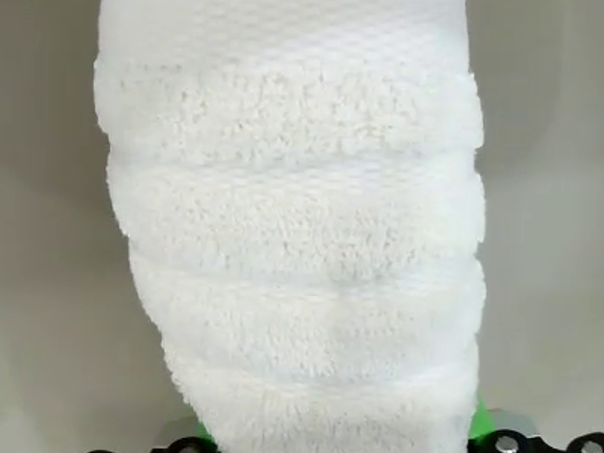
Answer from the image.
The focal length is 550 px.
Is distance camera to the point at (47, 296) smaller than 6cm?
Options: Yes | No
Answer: No
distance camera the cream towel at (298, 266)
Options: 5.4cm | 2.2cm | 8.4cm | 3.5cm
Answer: 8.4cm
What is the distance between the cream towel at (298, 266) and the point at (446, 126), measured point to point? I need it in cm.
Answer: 3.2cm
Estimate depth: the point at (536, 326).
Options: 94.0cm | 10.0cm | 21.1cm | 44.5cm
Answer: 21.1cm
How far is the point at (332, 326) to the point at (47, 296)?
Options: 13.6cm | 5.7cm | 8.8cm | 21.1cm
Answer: 8.8cm
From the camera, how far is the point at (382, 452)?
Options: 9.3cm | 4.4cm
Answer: 9.3cm
